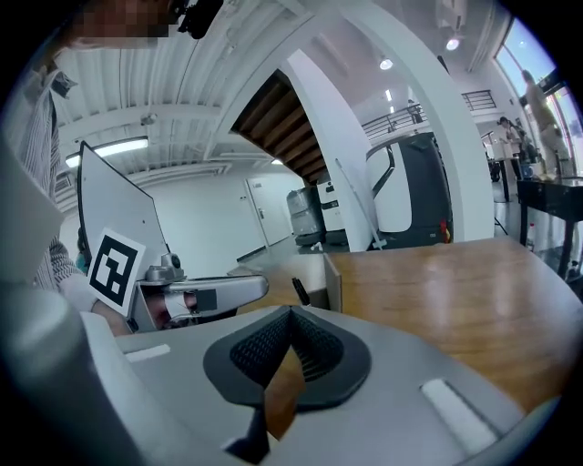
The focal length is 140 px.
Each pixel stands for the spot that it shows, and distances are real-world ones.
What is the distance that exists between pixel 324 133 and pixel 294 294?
48.04 inches

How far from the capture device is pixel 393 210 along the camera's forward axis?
1030 millimetres

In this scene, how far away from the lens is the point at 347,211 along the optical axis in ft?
3.667

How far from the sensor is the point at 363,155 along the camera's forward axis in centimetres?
180.6

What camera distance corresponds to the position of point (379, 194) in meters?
1.119

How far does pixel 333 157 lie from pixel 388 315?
115.3 centimetres

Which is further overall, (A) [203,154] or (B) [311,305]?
(A) [203,154]

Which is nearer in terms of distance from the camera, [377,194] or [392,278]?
[392,278]

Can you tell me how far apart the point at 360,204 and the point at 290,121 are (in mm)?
1762

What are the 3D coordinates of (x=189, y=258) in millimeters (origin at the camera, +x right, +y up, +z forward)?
(-2138, -498, 2456)

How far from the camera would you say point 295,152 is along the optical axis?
7.836 feet

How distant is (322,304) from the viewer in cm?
21.8

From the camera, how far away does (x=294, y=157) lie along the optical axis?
260.4 centimetres

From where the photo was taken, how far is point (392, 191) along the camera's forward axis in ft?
3.270

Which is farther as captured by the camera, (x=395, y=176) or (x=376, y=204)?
(x=376, y=204)

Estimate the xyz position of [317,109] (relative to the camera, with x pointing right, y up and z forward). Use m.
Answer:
(0.230, 1.126, 0.970)

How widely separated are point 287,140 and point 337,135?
130.8cm

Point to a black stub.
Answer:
[300,292]
